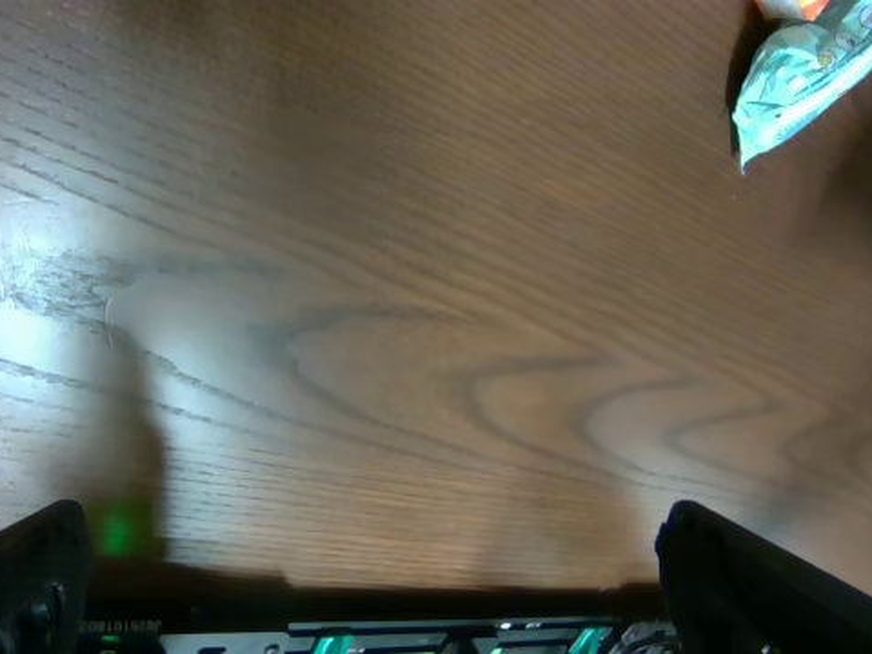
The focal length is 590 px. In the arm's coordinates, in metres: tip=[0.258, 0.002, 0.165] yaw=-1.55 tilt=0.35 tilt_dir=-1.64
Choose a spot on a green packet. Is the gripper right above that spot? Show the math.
Green packet: at (820, 55)
Spot straight below the gripper: (218, 218)
Offset right in the image ≈ 0.274 m
Offset up in the image ≈ 0.061 m
Image right, in the arm's axes = (cos(yaw), sin(yaw)) = (cos(-1.55), sin(-1.55)) = (0.021, -1.000)
Image up, in the arm's axes = (-sin(yaw), cos(yaw)) = (1.000, 0.021)
Move = offset right × image right + offset up × image up = 0.274 × (0.021, -1.000) + 0.061 × (1.000, 0.021) = (0.067, -0.273) m
Target = tip + move = (0.258, 0.002) + (0.067, -0.273) = (0.325, -0.271) m
Length of the move = √(0.067² + (-0.273)²) = 0.281 m
Lined up (within 0.02 m)? 0.281 ≥ 0.02, so no
